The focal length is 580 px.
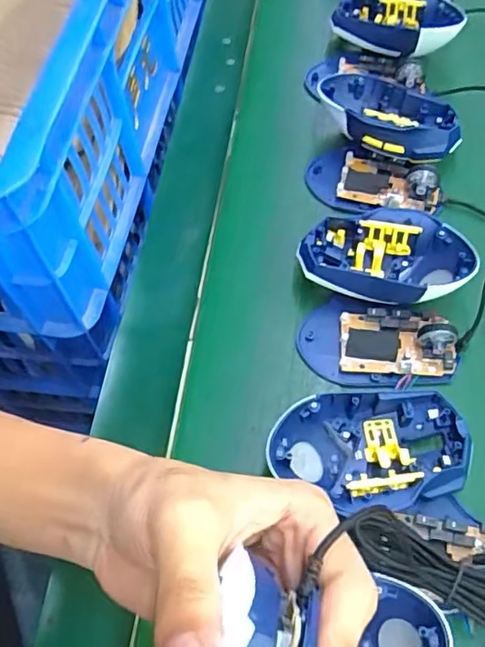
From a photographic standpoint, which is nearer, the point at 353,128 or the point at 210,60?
the point at 353,128

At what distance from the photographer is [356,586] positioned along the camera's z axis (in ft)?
0.605

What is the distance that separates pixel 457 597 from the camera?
0.911 feet

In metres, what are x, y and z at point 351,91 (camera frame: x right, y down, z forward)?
(0.095, -0.198, 0.493)

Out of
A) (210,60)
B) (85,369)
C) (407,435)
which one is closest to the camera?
(407,435)

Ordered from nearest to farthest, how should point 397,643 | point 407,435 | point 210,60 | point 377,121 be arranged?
point 397,643 → point 407,435 → point 377,121 → point 210,60

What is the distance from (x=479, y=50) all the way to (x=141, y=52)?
329 millimetres

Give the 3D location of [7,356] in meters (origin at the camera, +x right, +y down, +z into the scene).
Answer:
(-0.189, 0.028, 0.501)

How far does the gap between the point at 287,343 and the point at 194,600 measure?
9.87 inches

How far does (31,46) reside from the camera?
1.555ft

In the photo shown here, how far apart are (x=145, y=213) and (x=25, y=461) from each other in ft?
1.014

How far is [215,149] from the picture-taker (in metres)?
0.498

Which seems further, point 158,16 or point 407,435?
point 158,16

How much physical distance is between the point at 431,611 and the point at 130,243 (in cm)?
38.8

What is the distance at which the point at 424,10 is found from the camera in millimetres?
534

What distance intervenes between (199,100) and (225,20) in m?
0.118

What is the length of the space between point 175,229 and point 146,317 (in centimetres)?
7.7

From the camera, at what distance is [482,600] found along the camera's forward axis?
275mm

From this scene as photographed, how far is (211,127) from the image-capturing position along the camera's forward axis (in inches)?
20.27

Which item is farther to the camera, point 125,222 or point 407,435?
point 125,222

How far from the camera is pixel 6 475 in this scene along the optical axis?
27.4cm

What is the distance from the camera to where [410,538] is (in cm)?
28.8

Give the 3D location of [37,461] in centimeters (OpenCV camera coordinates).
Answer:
(-9.0, 6.2, 27.2)
